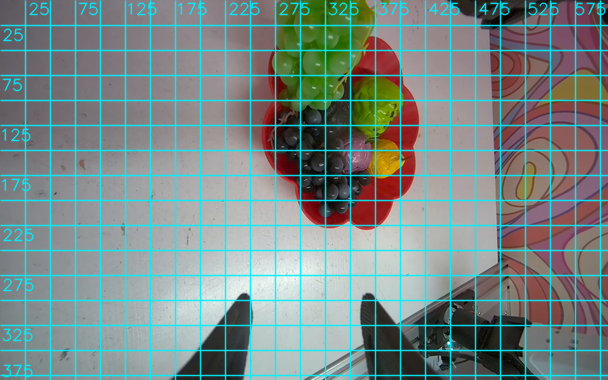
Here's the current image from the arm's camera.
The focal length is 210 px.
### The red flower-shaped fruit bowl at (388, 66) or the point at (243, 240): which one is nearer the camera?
Going with the point at (243, 240).

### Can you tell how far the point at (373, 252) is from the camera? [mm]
Approximately 361 millimetres.

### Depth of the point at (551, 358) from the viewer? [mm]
About 298 millimetres from the camera.

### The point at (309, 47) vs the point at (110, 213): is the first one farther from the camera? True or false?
False.

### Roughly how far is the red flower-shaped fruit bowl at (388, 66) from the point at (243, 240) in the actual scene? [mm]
Roughly 305 millimetres in a straight line.

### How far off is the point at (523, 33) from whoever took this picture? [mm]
Estimated at 540 millimetres.

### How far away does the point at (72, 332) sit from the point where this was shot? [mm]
I'd say 188 millimetres.

